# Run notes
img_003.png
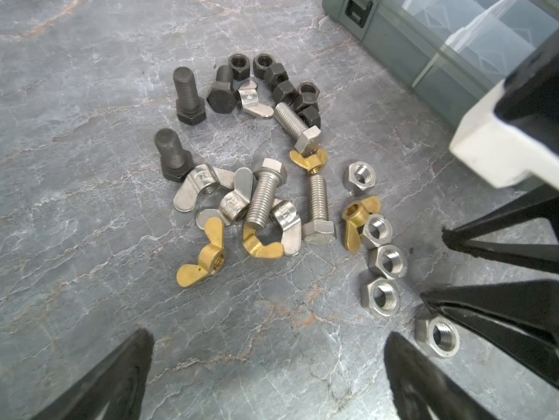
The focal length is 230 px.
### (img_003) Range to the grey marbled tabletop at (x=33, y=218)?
about 16 cm

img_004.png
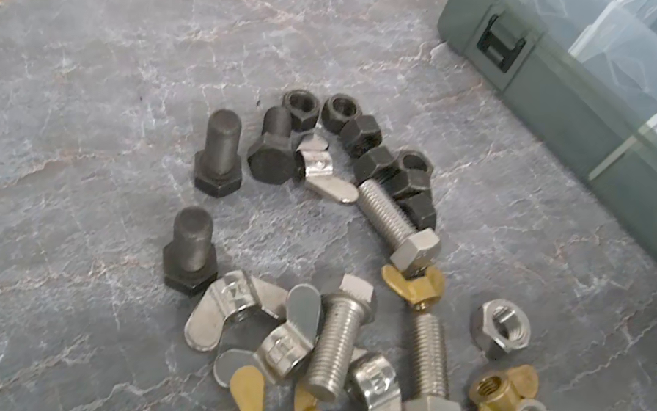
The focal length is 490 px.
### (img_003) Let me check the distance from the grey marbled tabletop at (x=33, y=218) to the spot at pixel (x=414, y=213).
about 30 cm

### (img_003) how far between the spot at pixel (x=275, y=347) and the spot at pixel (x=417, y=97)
about 27 cm

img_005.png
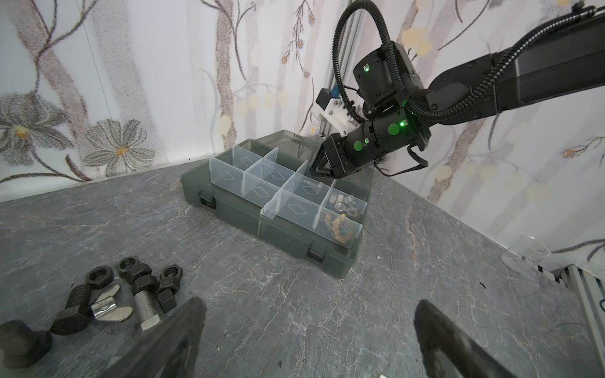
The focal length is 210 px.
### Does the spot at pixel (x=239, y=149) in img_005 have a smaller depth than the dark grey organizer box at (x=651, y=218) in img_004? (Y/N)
N

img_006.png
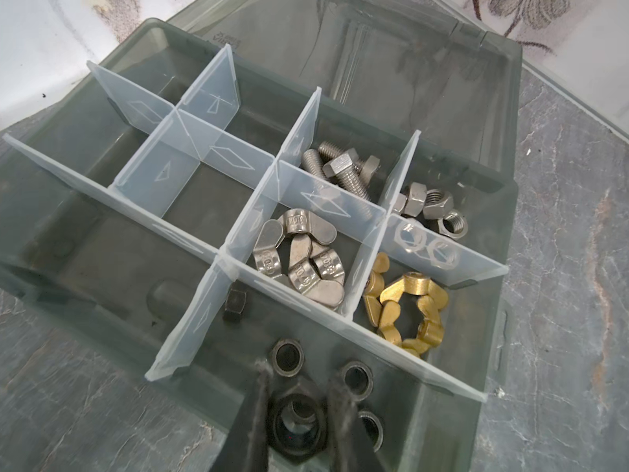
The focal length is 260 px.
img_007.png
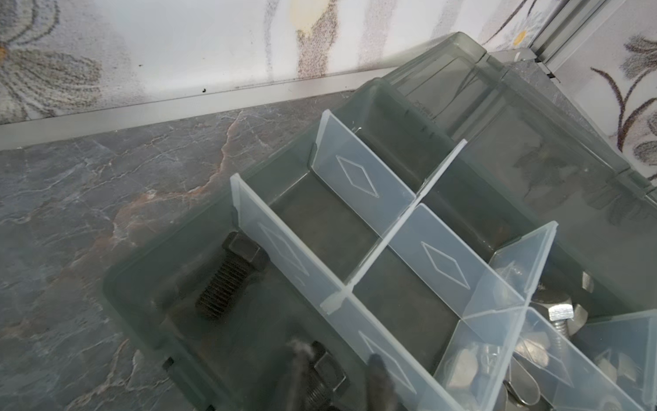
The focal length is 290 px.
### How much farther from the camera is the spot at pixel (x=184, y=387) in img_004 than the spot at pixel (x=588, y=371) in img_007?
5 cm

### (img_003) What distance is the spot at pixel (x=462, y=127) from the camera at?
about 11 cm

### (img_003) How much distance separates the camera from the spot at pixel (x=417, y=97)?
about 26 cm

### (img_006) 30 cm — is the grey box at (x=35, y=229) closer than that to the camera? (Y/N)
Y

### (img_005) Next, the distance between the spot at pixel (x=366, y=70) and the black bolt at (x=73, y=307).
about 40 cm

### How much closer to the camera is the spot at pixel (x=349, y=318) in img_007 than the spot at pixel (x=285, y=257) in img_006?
5 cm

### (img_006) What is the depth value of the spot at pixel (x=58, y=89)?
about 24 cm

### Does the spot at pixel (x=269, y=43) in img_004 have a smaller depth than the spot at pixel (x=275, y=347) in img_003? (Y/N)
N

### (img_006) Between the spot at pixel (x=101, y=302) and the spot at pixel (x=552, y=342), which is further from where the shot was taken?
the spot at pixel (x=552, y=342)

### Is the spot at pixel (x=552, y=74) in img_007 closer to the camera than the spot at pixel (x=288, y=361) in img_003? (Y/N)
N

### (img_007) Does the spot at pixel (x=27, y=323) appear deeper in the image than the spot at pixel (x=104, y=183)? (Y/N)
N

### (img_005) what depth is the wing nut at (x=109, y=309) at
about 21 cm

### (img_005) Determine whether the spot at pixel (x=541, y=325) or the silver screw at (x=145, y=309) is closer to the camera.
the silver screw at (x=145, y=309)

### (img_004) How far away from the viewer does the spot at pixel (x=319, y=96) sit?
about 31 cm

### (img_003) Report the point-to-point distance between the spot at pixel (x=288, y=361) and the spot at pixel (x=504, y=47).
about 33 cm

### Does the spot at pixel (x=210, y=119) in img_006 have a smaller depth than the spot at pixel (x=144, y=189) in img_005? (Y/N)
Y

